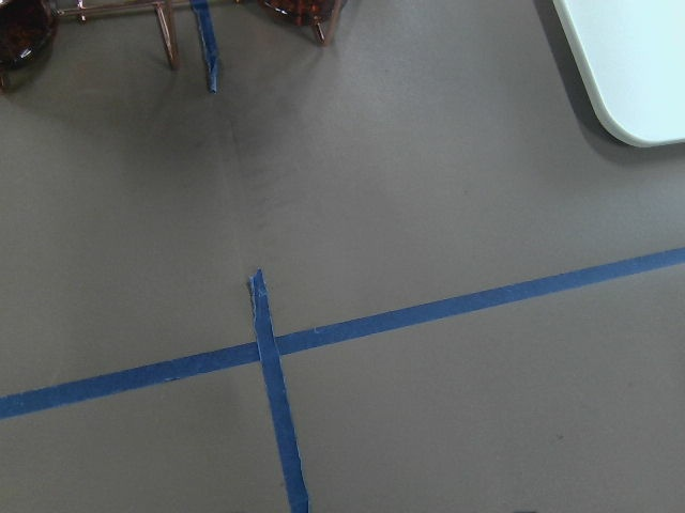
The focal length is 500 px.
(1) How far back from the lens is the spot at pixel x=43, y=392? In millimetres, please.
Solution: 229 mm
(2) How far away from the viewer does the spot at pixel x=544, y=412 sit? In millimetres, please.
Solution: 277 mm
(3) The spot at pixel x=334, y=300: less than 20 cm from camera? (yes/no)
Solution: no
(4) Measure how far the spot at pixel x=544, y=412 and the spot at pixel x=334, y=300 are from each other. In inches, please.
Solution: 5.2 in
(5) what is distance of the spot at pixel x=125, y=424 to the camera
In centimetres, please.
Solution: 23.3 cm
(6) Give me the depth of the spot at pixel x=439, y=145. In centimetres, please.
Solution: 30.7 cm
